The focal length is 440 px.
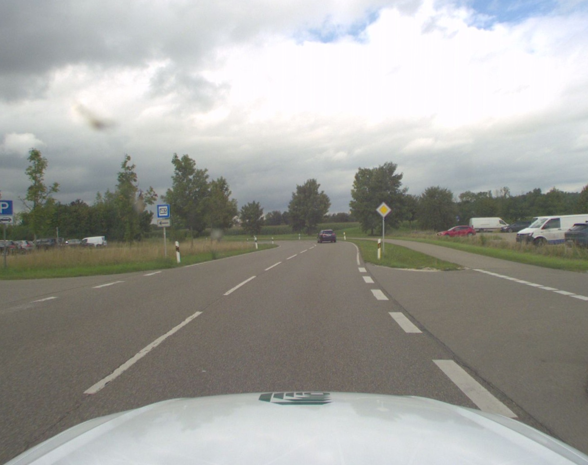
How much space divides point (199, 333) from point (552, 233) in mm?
26183

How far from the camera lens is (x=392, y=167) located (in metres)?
66.3

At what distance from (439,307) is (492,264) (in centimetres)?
1045

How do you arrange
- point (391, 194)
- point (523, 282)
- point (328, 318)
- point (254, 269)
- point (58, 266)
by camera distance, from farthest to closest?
point (391, 194), point (58, 266), point (254, 269), point (523, 282), point (328, 318)

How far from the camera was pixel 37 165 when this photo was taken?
70.1 feet

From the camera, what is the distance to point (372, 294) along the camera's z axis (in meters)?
10.0

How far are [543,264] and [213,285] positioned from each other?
1262cm

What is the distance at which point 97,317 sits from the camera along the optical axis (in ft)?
24.3

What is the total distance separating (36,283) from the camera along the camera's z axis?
13227mm

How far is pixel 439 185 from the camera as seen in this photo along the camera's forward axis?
77399 mm

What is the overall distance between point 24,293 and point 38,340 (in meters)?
5.29

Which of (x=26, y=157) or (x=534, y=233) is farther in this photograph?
(x=534, y=233)

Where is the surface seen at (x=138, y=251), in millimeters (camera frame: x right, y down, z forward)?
(-8635, 1048, 24134)

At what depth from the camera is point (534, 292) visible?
394 inches

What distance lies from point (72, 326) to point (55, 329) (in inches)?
9.4

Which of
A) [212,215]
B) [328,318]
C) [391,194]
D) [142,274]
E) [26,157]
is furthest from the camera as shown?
[391,194]

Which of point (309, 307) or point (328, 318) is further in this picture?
point (309, 307)

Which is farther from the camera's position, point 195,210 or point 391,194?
point 391,194

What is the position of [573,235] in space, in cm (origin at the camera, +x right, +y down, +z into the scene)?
(1327, 14, 2084)

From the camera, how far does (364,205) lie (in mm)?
65633

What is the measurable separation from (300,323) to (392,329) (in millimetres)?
1419

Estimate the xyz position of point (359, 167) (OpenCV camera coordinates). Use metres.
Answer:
(10.43, -10.23, 69.58)

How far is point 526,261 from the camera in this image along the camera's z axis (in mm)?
18112
